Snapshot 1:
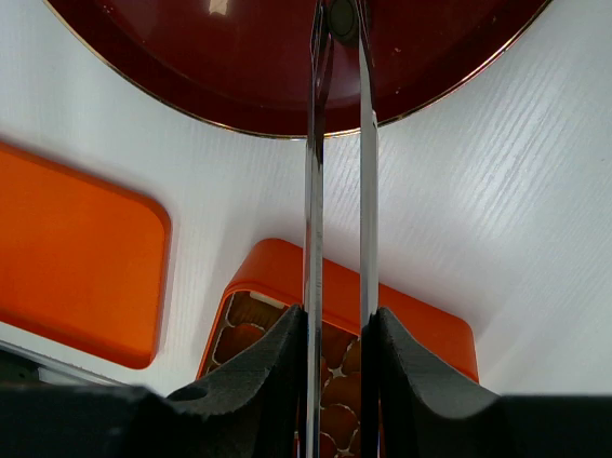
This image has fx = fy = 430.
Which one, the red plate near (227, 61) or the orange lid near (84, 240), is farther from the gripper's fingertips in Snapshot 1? The orange lid
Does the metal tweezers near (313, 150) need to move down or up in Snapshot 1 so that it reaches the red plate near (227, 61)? Up
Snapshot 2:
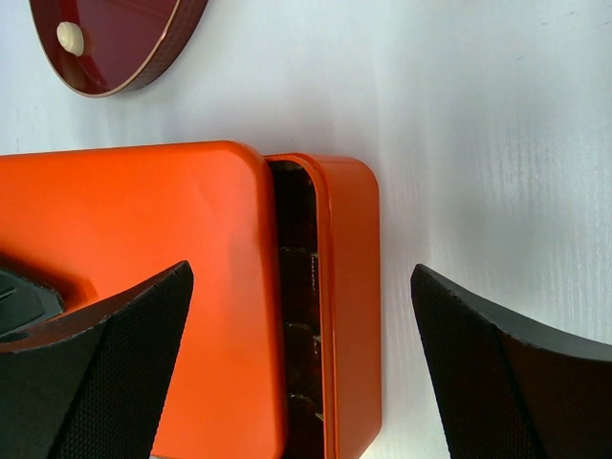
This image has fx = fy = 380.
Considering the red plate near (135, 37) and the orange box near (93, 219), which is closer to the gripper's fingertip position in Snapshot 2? The orange box
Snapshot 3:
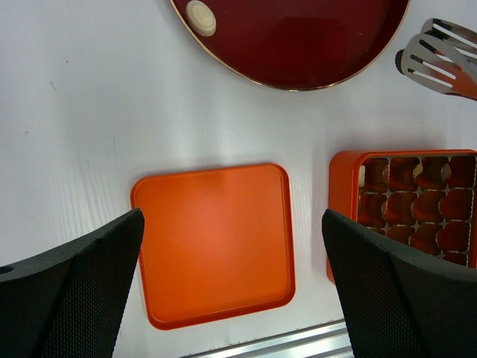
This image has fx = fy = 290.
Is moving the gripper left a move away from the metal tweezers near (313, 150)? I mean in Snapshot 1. No
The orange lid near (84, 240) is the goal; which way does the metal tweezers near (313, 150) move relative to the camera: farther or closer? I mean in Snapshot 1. Farther
